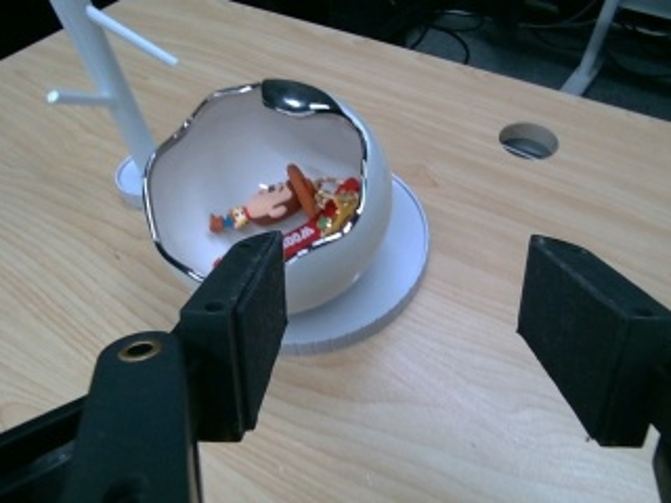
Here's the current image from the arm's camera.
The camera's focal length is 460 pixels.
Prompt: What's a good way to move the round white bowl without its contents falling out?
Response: Keep it steady and upright.

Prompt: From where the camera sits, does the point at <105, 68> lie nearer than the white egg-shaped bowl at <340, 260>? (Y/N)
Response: N

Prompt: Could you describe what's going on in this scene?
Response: A round white bowl with a wavy silver rim sits on a light wood desk, with a small cartoon figure in a brown hat and other colourful trinkets inside. A white stand with pegs is beside it, and there is a round hole in the desktop. Dark gripper jaws are open in the foreground, and cables can be seen in the background.

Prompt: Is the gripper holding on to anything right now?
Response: No, its jaws are open and empty.

